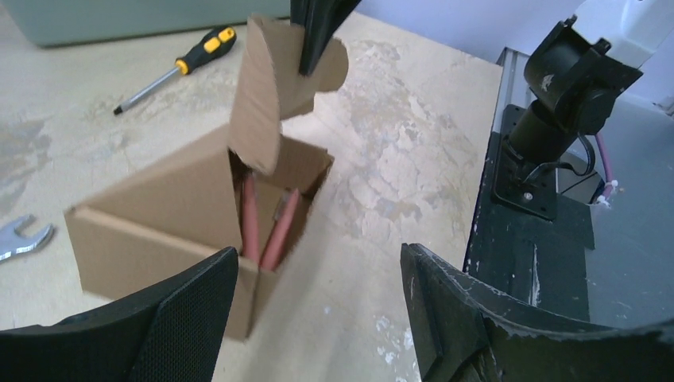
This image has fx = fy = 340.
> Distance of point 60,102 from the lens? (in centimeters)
It's 35.9 cm away.
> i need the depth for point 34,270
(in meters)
Close to 0.249 m.
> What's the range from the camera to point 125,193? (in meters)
Maybe 0.157 m.
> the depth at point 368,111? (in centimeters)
44.2 cm or so.
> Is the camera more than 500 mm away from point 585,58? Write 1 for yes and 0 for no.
0
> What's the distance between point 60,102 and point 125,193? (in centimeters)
Straight line: 30.1 cm.
